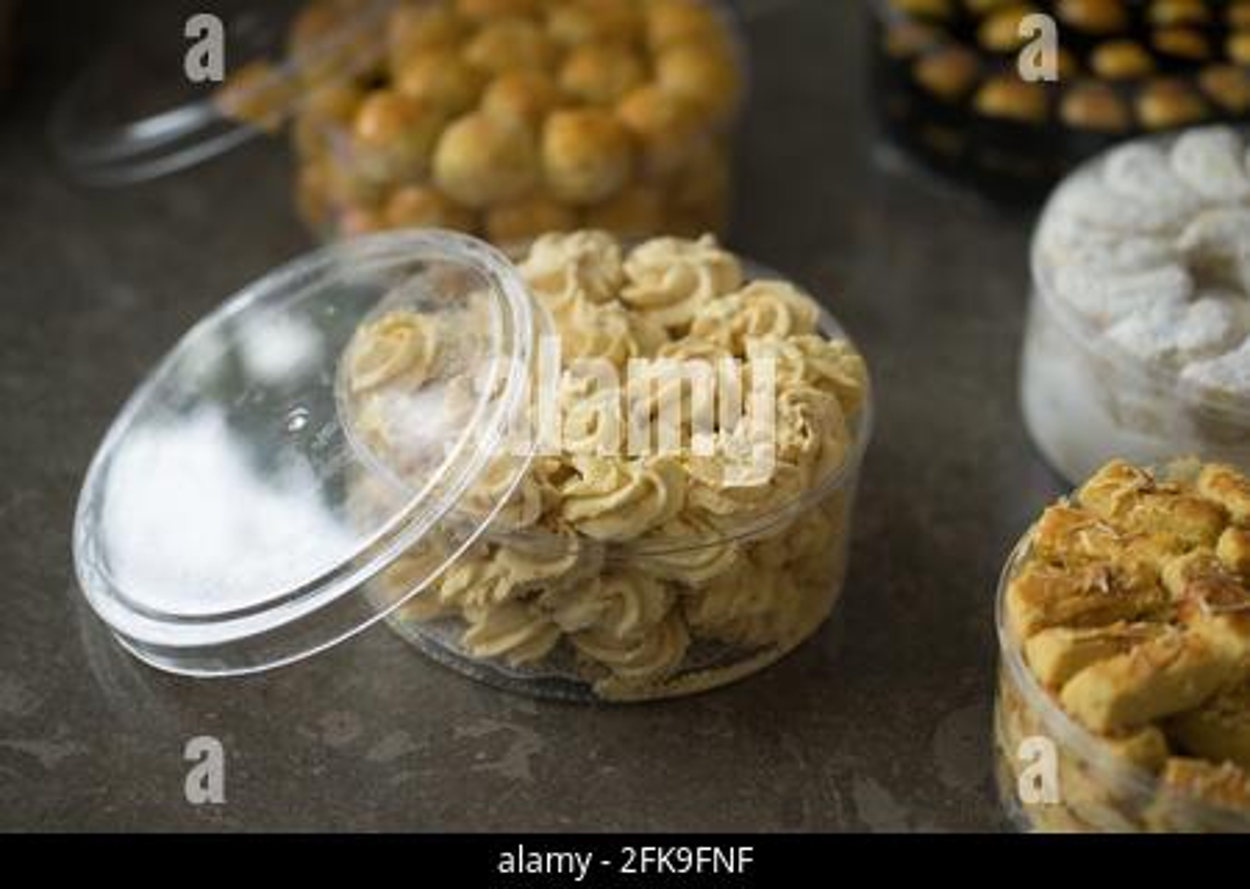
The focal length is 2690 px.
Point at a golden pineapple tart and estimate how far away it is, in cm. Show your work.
Position in the image: (484, 159)
Edges: (434, 162), (537, 159)
Span in pixels = √((537 − 434)² + (162 − 159)²) = 103 px
Actual span ≈ 2.8 cm
Depth = focal length × actual span ÷ span in pixels = 2690 × 2.8 ÷ 103 = 73.1 cm
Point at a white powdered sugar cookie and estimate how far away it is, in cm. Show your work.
Position in the image: (1112, 209)
Edges: (1056, 195), (1176, 223)
Span in pixels = √((1176 − 1056)² + (223 − 195)²) = 123 px
Actual span ≈ 3.3 cm
Depth = focal length × actual span ÷ span in pixels = 2690 × 3.3 ÷ 123 = 72.2 cm
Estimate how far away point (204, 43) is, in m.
0.805
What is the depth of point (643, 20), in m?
0.798
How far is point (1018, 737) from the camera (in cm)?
62.0
